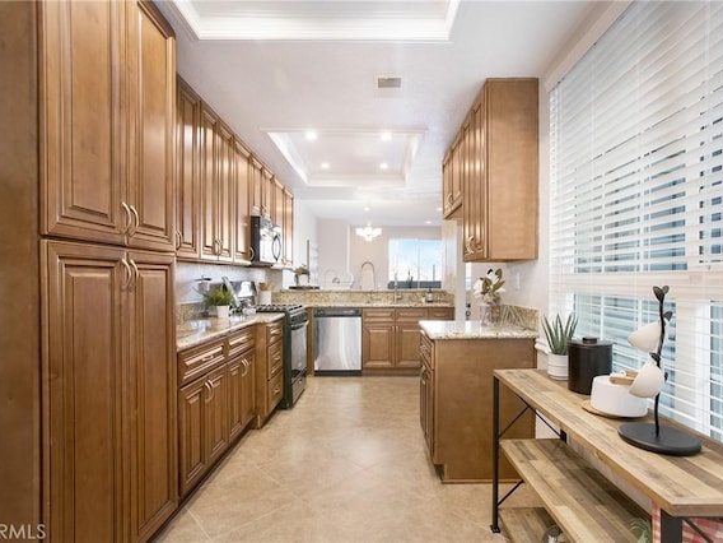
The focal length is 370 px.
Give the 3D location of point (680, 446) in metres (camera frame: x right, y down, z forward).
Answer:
(0.81, 0.45, 0.95)

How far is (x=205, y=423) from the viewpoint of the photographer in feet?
7.24

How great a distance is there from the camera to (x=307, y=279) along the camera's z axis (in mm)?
6945

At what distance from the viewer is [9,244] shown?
1067 millimetres

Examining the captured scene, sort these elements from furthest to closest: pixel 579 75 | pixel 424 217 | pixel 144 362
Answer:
pixel 424 217 → pixel 579 75 → pixel 144 362

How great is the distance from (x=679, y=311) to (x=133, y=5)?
2.35 m

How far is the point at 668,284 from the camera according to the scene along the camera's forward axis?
130 cm

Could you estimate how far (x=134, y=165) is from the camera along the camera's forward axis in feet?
4.94

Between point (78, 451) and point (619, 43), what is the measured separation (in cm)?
258

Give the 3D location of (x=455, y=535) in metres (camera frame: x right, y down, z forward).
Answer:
(0.45, 1.28, 1.79)

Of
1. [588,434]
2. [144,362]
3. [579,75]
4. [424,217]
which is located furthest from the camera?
[424,217]

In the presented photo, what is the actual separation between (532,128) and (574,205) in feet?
2.13

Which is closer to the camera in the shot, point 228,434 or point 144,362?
point 144,362

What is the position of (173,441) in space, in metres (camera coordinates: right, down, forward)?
(-0.93, 0.84, 1.84)

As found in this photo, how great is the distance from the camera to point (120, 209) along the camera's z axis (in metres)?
1.41

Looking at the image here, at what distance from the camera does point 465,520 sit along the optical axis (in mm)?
1907

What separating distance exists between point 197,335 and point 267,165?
2.36 m

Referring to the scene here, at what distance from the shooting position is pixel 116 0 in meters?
1.40

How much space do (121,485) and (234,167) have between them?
2.45 metres

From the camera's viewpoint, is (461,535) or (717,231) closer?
(717,231)

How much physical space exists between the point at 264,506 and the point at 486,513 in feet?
3.94

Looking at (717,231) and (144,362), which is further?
(144,362)

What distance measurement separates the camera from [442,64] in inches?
82.2
